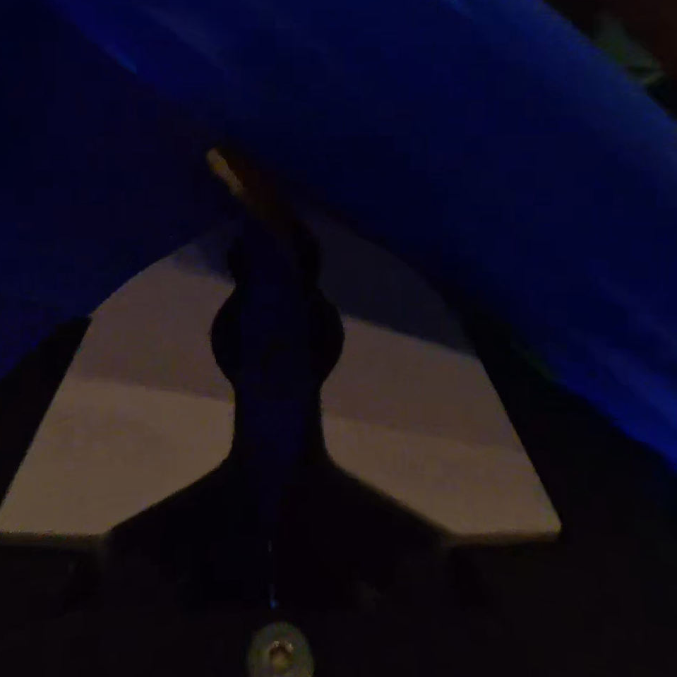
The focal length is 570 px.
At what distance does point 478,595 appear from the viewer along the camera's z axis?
6.5cm

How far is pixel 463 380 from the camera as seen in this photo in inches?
3.41

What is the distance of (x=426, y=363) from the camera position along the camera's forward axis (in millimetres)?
89

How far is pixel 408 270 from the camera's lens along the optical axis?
4.20 inches

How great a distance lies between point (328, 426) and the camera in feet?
0.26

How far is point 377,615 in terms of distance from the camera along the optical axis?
0.06 metres

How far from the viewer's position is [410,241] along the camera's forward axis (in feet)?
0.39

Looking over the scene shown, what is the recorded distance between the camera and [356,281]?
10.3cm

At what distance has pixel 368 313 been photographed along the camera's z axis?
0.10 metres
